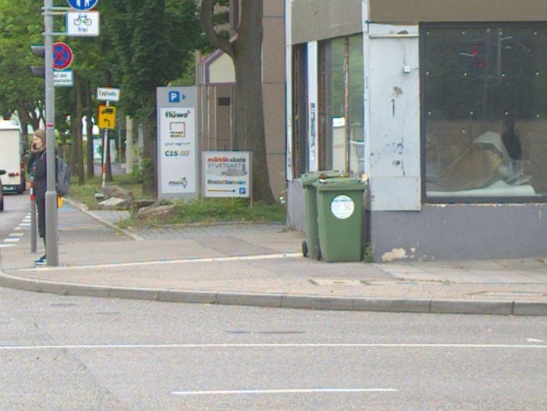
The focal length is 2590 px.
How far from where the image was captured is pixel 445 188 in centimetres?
3136

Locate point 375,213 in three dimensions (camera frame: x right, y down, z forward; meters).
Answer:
(1.23, 0.10, 31.23)

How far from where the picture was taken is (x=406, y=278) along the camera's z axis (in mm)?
28096

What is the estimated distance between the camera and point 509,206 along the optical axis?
31410 mm

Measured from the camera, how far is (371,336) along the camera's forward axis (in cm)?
2167

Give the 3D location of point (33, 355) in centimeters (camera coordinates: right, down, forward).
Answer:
(-182, 113, 1960)

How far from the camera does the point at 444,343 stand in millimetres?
21140

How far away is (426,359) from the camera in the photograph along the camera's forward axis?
64.9ft

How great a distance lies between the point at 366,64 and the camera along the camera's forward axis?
34697 mm

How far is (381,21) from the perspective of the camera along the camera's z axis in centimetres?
3266

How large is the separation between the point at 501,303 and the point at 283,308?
2.18 m

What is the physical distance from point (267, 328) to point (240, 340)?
1.50 metres

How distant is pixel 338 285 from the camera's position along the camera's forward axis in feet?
87.8

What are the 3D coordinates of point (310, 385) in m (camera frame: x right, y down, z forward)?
(0.25, 1.20, 17.47)
